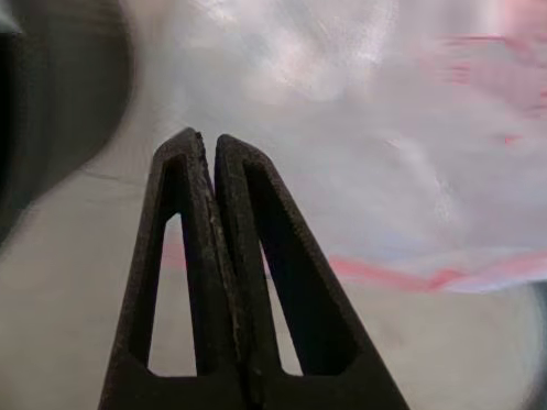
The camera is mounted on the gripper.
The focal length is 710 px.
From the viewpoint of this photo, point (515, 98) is 408 mm away.
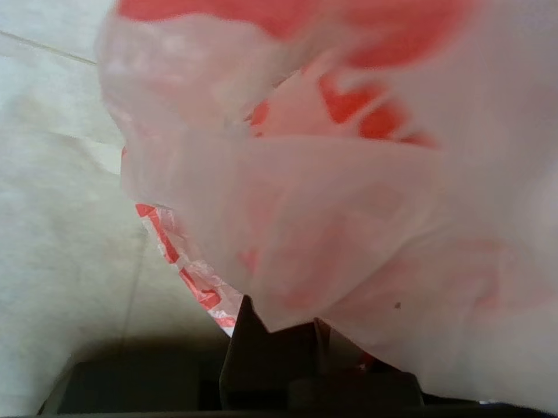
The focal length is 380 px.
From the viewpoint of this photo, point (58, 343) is 538 mm away.
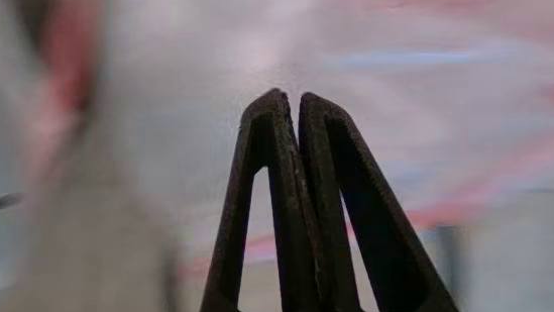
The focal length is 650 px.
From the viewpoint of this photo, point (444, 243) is 564 mm away.
